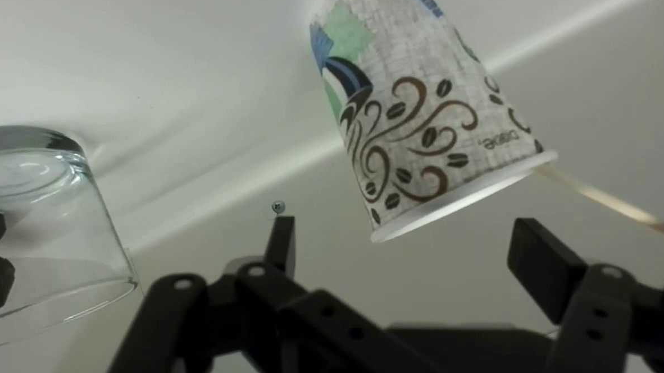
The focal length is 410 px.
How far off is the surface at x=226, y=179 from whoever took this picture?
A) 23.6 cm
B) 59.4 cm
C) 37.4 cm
C)
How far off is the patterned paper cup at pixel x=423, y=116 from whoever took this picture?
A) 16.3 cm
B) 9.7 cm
A)
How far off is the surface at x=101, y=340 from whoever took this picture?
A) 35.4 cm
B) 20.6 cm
A)
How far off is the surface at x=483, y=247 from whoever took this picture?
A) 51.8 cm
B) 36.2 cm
B)
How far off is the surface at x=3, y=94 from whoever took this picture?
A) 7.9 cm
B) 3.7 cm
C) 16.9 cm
C)
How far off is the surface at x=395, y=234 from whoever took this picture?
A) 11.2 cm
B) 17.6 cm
B)
